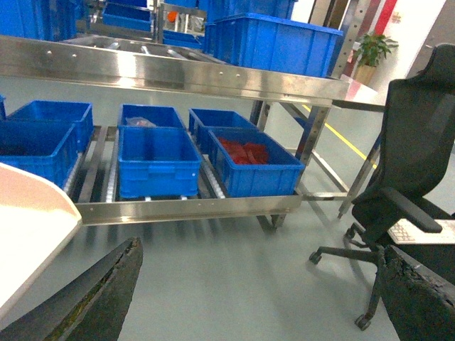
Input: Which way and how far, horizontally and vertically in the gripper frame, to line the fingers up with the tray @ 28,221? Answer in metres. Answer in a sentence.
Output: To line the gripper up with the tray @ 28,221 in its own frame, it should move 0.175 m to the left and 0.076 m down.
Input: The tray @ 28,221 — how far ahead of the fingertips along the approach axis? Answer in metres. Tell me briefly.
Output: 0.101 m or so.
